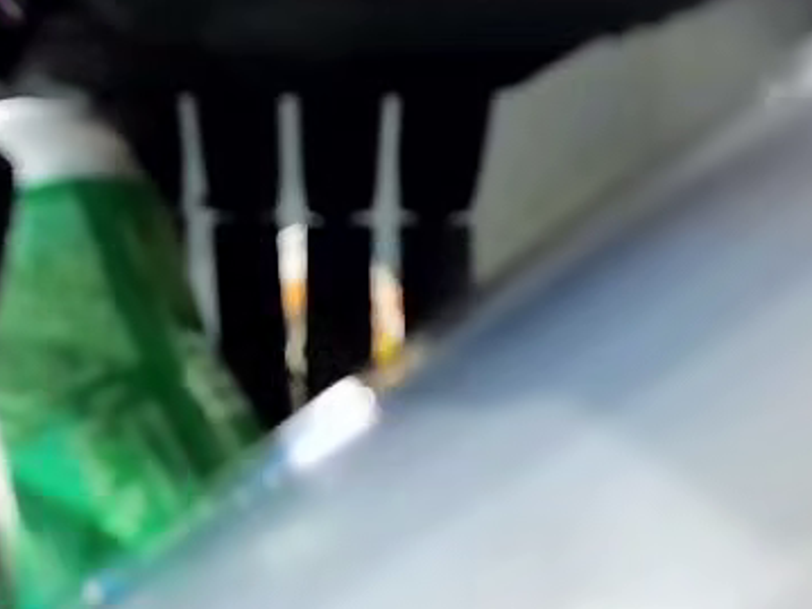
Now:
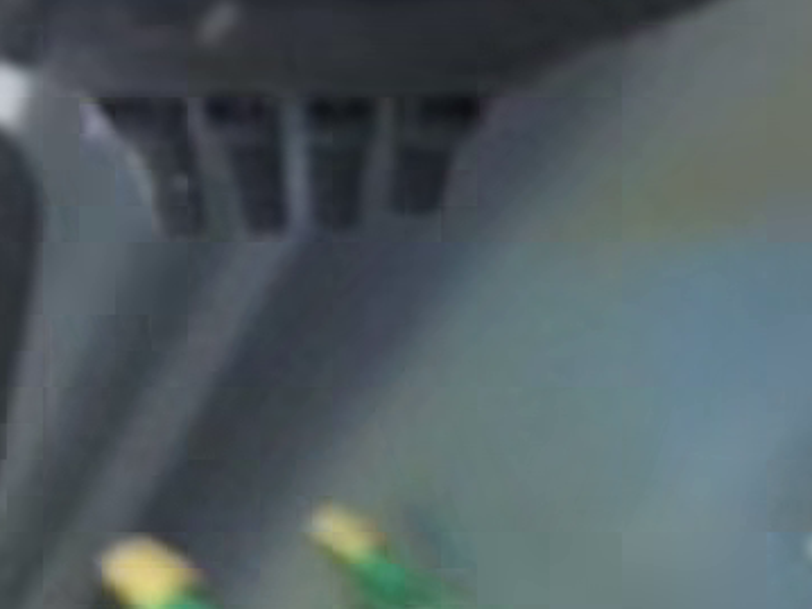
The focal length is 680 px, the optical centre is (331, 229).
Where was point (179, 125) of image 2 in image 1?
on the gripper
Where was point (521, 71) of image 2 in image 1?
on the gripper
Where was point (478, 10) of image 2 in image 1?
on the gripper
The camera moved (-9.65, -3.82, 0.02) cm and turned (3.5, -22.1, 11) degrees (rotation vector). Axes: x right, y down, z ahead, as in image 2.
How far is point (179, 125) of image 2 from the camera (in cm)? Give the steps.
Same point in image 1: it moves with the camera, so can't triangulate
Estimated depth ~ 8.0 cm
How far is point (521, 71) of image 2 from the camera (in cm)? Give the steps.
Same point in image 1: it moves with the camera, so can't triangulate
Estimated depth ~ 5.5 cm
